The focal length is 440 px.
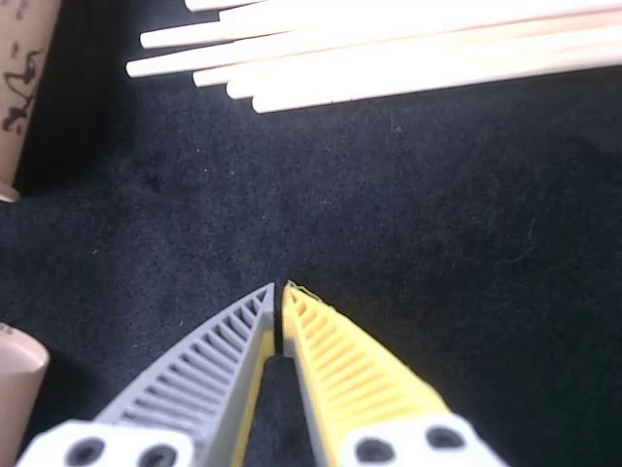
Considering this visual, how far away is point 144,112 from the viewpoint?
0.479 ft

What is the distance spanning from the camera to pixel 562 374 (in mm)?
126

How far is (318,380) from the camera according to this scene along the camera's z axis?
92mm

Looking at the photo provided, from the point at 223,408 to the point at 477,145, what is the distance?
0.335 ft

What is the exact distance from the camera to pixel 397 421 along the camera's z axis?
0.249 feet

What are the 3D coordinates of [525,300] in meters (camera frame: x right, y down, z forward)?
(0.065, 0.021, 0.128)

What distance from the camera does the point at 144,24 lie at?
5.81 inches

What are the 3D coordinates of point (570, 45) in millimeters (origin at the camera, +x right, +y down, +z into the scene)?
(79, -53, 129)

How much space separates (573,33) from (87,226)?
0.528 feet

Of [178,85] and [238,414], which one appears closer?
[238,414]

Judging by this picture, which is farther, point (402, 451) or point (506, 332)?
point (506, 332)

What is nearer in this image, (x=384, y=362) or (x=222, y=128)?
(x=384, y=362)

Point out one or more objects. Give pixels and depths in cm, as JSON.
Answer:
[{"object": "bare black cloth", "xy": [437, 195], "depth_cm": 13.3}]

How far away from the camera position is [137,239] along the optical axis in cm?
14.4

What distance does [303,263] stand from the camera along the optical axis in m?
0.14

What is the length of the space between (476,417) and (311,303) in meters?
0.06

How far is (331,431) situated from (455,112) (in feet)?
0.32

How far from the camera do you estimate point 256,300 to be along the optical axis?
119 millimetres
